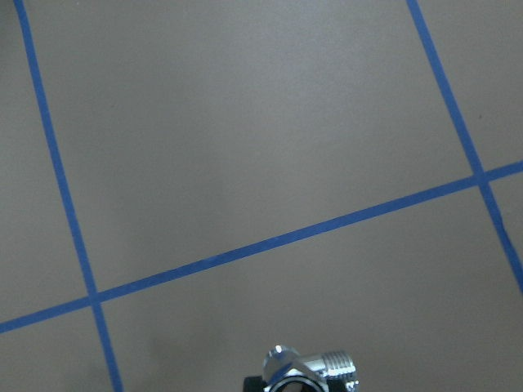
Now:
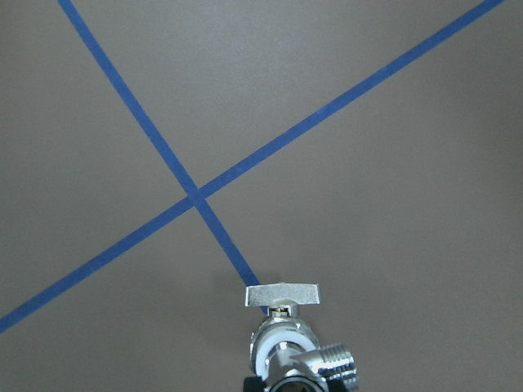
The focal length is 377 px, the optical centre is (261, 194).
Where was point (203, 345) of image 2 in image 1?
out of view
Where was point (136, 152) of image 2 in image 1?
[63, 247]
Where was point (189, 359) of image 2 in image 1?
out of view
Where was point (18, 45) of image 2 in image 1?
out of view
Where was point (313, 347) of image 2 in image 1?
out of view
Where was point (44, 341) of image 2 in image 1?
out of view
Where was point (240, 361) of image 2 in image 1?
out of view
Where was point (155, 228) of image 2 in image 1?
[60, 311]
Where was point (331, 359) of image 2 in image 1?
moved
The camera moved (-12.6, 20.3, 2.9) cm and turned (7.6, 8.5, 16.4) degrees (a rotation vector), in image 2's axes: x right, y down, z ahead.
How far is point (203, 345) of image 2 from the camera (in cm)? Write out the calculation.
Same point in image 1: out of view, so can't triangulate
Depth by eye ≈ 28.6 cm
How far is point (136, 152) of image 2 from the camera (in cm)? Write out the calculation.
Same point in image 1: (63, 247)
Lens distortion: small
With the camera's turn undone = (63, 247) rotated by (-7.6, -8.5, -16.4) degrees = (11, 377)
Parallax in y = 377 - 152 = 225 px
Pixels from centre = 377 - 194 = 183 px
Depth = (focal length × move down - pixels from centre × move ahead) / parallax = (377 × 20.3 - 183 × 2.9) / 225 = (7653.1 - 530.7) / 225 = 7122.4 / 225 = 31.7 cm
